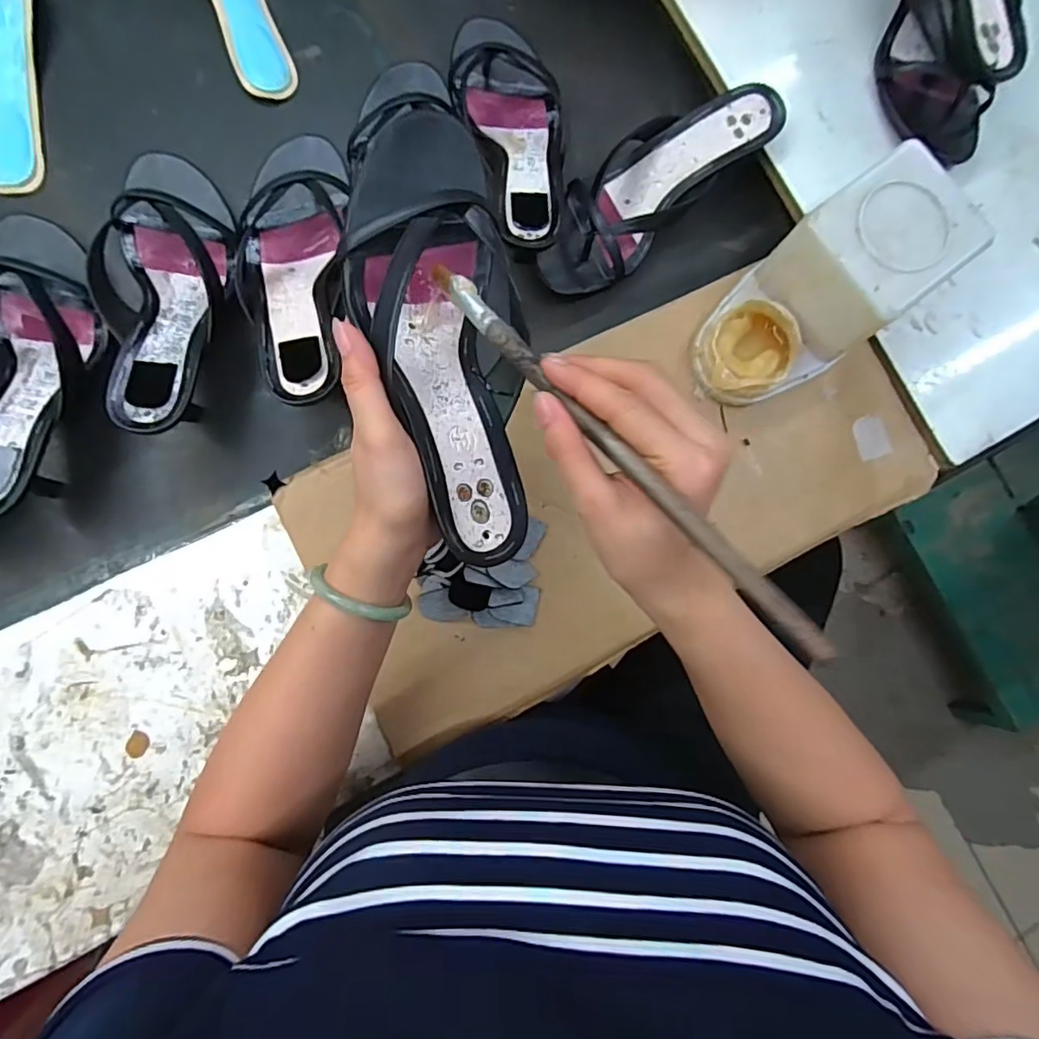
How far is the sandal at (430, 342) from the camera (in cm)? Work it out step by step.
Edges: (387, 122), (502, 562)
Actual span across the view ≈ 26.2 cm
Span in pixels = √((502 - 387)² + (562 - 122)²) = 455 px
Focal length ≈ 570 px
Depth = focal length × actual span / span in pixels = 570 × 26.2 / 455 = 32.8 cm
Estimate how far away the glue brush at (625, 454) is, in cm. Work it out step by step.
Edges: (434, 266), (831, 659)
Actual span across the view ≈ 25.5 cm
Span in pixels = √((831 - 434)² + (659 - 266)²) = 559 px
Depth = focal length × actual span / span in pixels = 570 × 25.5 / 559 = 26.0 cm
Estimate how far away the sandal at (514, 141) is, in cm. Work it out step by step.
Edges: (464, 21), (551, 244)
Actual span across the view ≈ 20.9 cm
Span in pixels = √((551 - 464)² + (244 - 21)²) = 239 px
Depth = focal length × actual span / span in pixels = 570 × 20.9 / 239 = 49.8 cm
